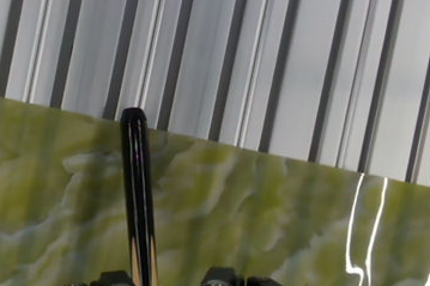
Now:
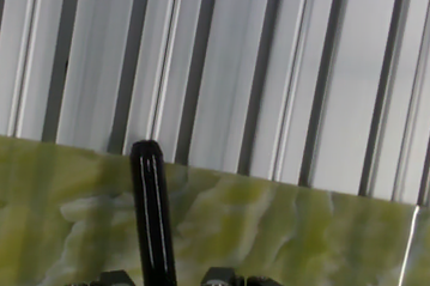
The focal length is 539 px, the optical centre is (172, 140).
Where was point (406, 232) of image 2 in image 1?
[349, 194]
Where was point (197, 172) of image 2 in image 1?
[174, 137]
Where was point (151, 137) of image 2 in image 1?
[138, 105]
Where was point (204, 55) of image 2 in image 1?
[182, 43]
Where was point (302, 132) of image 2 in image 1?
[261, 108]
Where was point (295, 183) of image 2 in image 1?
[255, 150]
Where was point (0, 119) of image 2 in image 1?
[17, 88]
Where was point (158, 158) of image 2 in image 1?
[143, 123]
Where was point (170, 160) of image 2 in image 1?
[153, 127]
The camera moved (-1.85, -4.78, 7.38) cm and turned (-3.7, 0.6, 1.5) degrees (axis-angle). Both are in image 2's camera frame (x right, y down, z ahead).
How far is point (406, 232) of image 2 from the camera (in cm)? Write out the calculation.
Match in image 1: (349, 194)
Lens distortion: small
Without the rotation = (349, 194) rotated by (3.7, -0.6, -1.5) degrees = (343, 154)
Shift in y = 154 - 232 = -78 px
Pixels from centre = 154 - 140 = 14 px
Depth = (focal length × move down - pixels from centre × move ahead) / shift = (539 × (-4.78) - 14 × 7.38) / (-78) = (-2576.42 - 103.32) / (-78) = -2679.74 / (-78) = 34.4 cm
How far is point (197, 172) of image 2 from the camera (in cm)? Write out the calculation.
Match in image 1: (174, 137)
Lens distortion: small
Without the rotation = (174, 137) rotated by (3.7, -0.6, -1.5) degrees = (168, 102)
Shift in y = 102 - 172 = -70 px
Pixels from centre = 102 - 140 = -38 px
Depth = (focal length × move down - pixels from centre × move ahead) / shift = (539 × (-4.78) - (-38) × 7.38) / (-70) = (-2576.42 - (-280.44)) / (-70) = -2295.98 / (-70) = 32.8 cm
